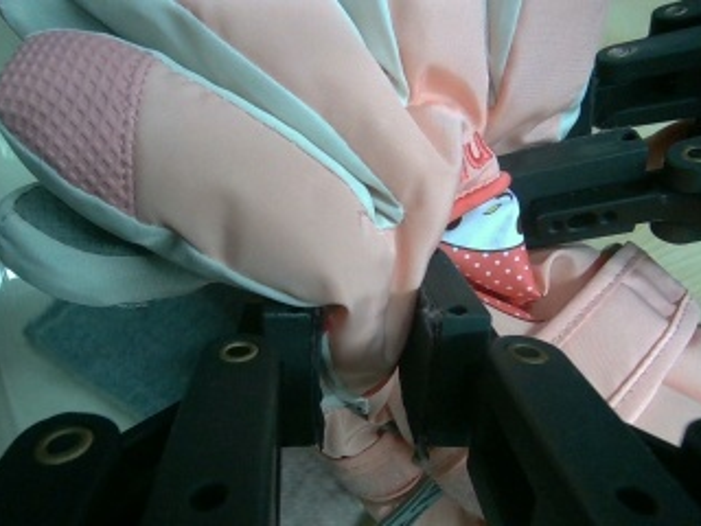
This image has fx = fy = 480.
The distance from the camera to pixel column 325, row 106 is 0.08 meters.
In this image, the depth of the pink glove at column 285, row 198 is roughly 0.07 meters.
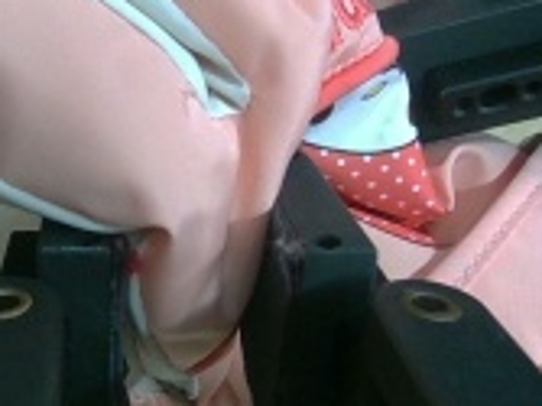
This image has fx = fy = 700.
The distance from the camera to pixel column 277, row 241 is 0.09 meters.
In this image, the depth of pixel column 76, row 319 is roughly 0.08 meters.
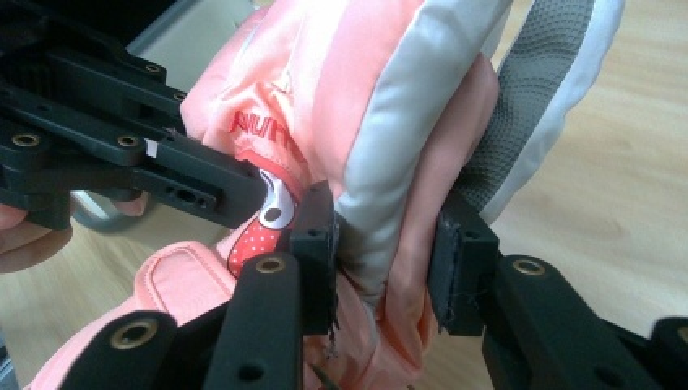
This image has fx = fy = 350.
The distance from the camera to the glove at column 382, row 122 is 0.07 meters.
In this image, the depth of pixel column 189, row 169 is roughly 0.10 meters.
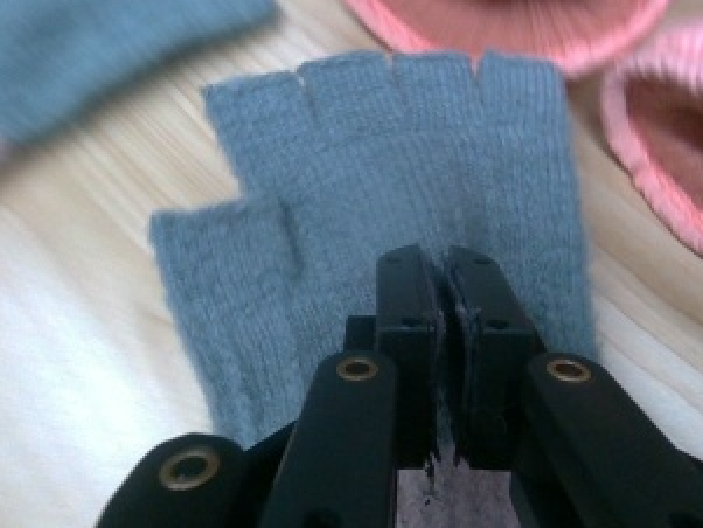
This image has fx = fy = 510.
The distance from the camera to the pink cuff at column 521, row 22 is 0.15 meters.
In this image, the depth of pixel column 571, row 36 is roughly 0.14 meters.
